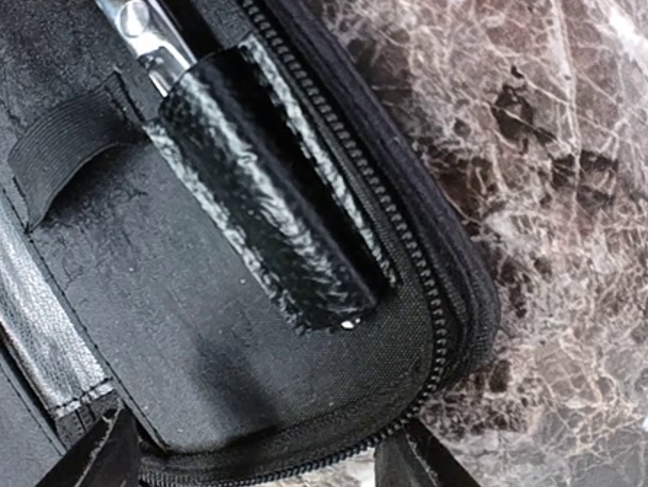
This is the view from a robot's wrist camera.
1. Estimate the distance between the camera and the sheath seen at (256, 195). A rough figure will do. Say it as you would aloud.
ninety-one millimetres
2. which direction should the robot hand go, and how much, to face the sheath seen at (256, 195) straight on
A rough figure will do. Say it as you would aloud.
zero millimetres to the left and forty-six millimetres up
